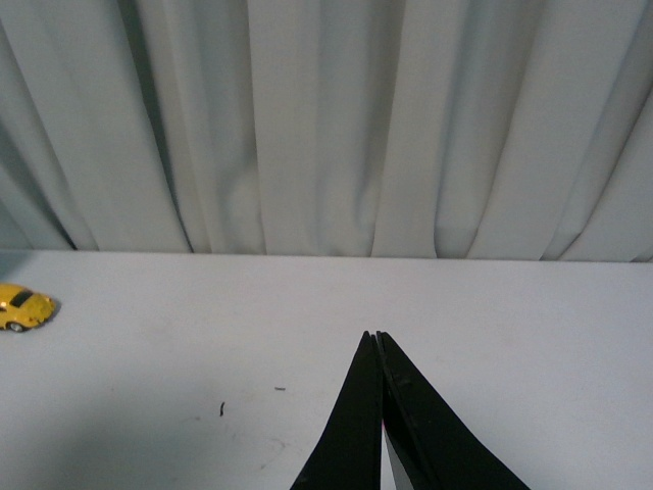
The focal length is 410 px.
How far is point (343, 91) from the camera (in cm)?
40.8
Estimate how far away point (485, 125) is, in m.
0.439
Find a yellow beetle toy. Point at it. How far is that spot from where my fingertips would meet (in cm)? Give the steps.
Where the fingertips would meet: at (358, 341), depth ≈ 10.0 cm
Yellow beetle toy: at (24, 307), depth ≈ 43.2 cm
Ahead = object depth - fingertip depth = 43.2 - 10.0 = 33.2 cm
Right of the fingertips ≈ -33.2 cm
Down from the fingertips ≈ 4.0 cm
Distance = √(ahead² + right² + down²) = √(33.2² + (-33.2)² + 4.0²) = 47.1 cm
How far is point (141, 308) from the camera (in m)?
0.480
